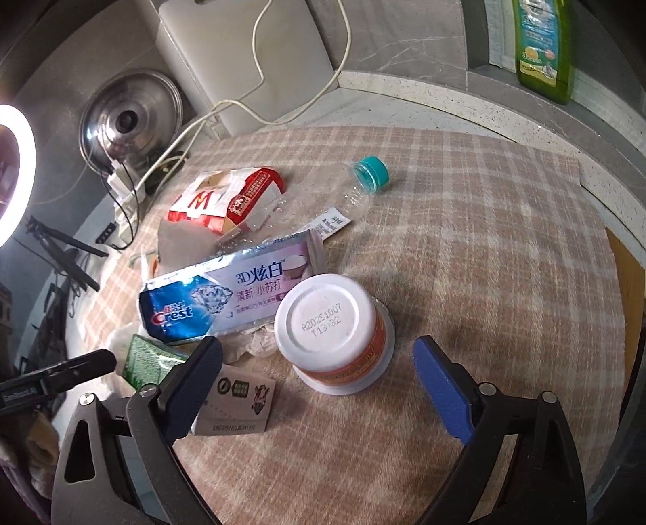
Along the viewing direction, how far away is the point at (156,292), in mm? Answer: Depth: 160 millimeters.
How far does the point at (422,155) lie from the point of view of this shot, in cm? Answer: Approximately 25.2 centimeters.
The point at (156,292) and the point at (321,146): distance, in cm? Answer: They're about 27.4 centimeters apart.
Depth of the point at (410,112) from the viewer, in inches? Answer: Depth: 13.1 inches.
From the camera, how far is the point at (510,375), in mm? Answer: Its depth is about 112 millimeters.
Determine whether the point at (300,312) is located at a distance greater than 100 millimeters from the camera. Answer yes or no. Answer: yes
